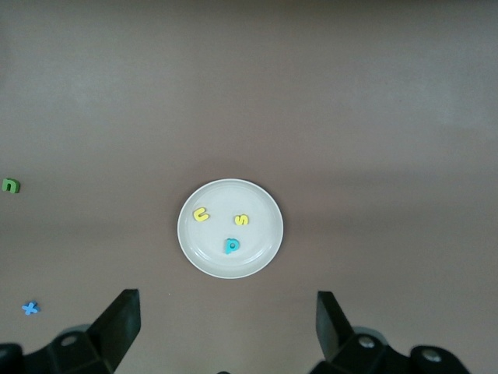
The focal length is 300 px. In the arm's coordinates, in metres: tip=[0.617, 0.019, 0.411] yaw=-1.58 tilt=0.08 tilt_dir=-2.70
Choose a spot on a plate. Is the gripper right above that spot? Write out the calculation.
Plate: at (230, 222)
Where the gripper would land: (235, 181)
Error right in the image ≈ -0.010 m
Error up in the image ≈ -0.083 m
Image right, in the arm's axes = (cos(yaw), sin(yaw)) = (cos(-1.58), sin(-1.58)) = (-0.009, -1.000)
Image up, in the arm's axes = (-sin(yaw), cos(yaw)) = (1.000, -0.009)
Move = error right × image right + error up × image up = -0.010 × (-0.009, -1.000) + (-0.083) × (1.000, -0.009) = (-0.083, 0.011) m
Target = tip + move = (0.617, 0.019) + (-0.083, 0.011) = (0.534, 0.030) m
Distance to move = √((-0.083)² + 0.011²) = 0.084 m
Lined up (within 0.02 m)? 0.084 ≥ 0.02, so no
